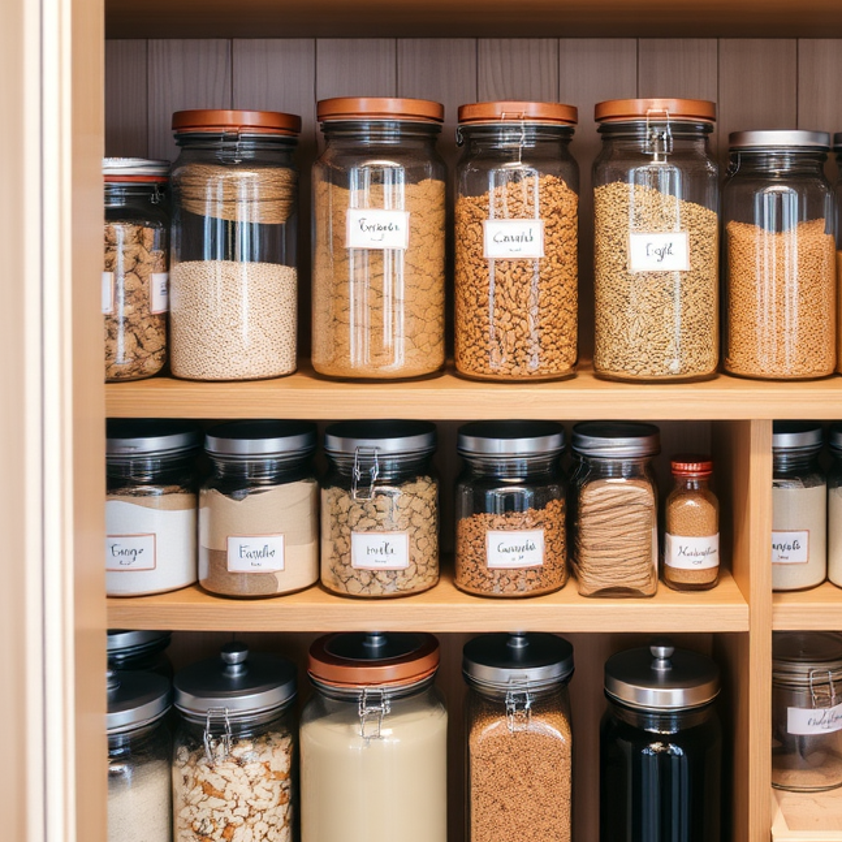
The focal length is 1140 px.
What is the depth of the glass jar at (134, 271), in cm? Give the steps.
Edges: (135, 158), (134, 380)
Actual span ≈ 20.8 cm
Span in pixels = √((135 - 134)² + (380 - 158)²) = 222 px
Distance from the camera = focal length · actual span / span in pixels = 1140 · 20.8 / 222 = 106.8 cm
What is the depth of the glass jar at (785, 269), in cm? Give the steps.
Edges: (781, 129), (781, 380)
Actual span ≈ 23.6 cm
Span in pixels = 380 - 129 = 251 px
Distance from the camera = focal length · actual span / span in pixels = 1140 · 23.6 / 251 = 107.2 cm
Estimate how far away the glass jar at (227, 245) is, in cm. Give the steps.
Edges: (236, 110), (232, 379)
Actual span ≈ 25.2 cm
Span in pixels = √((236 - 232)² + (379 - 110)²) = 269 px
Distance from the camera = focal length · actual span / span in pixels = 1140 · 25.2 / 269 = 106.8 cm
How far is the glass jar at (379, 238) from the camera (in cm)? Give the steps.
Edges: (379, 98), (378, 378)
Actual span ≈ 25.9 cm
Span in pixels = √((379 - 378)² + (378 - 98)²) = 280 px
Distance from the camera = focal length · actual span / span in pixels = 1140 · 25.9 / 280 = 105.5 cm
